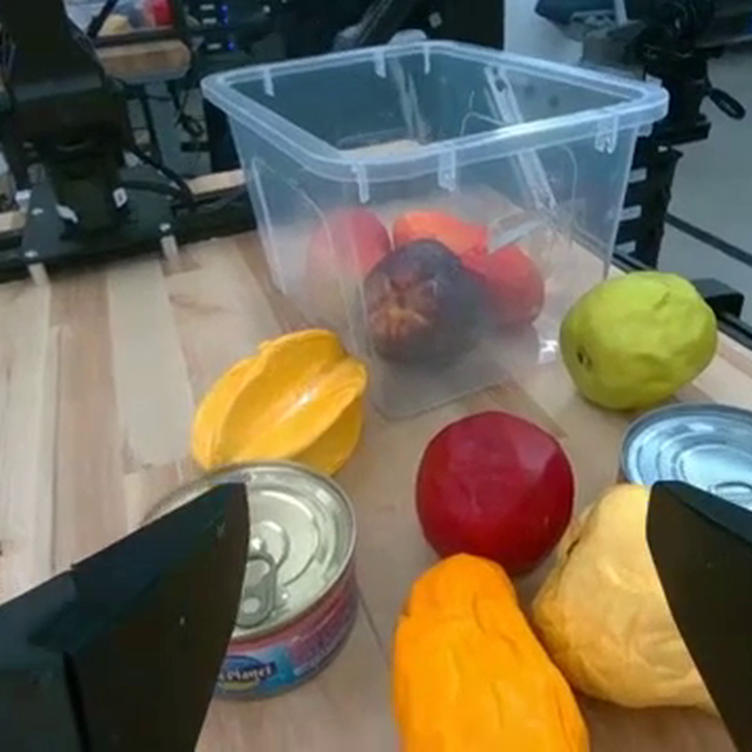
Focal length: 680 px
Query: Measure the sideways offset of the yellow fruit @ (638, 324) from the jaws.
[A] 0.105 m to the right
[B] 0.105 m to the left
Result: [A] 0.105 m to the right
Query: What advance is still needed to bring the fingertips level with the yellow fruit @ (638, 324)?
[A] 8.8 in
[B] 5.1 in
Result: [A] 8.8 in
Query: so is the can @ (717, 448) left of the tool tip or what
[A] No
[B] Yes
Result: [A] No
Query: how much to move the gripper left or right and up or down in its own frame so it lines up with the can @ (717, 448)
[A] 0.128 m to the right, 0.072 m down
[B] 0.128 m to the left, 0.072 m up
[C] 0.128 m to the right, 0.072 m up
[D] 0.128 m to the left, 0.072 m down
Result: [A] 0.128 m to the right, 0.072 m down
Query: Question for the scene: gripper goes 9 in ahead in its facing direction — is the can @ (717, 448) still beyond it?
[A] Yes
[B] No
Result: [B] No
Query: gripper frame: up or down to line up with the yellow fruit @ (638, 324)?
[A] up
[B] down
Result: [B] down
